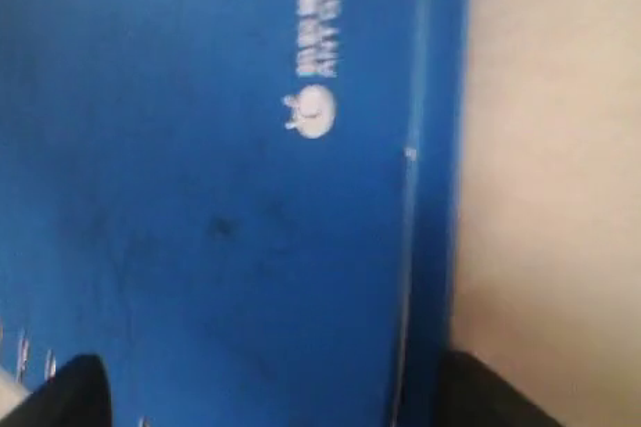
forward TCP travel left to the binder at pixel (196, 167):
4.2 cm
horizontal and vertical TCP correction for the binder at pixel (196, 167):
Left by 1.6 cm, then up by 3.1 cm
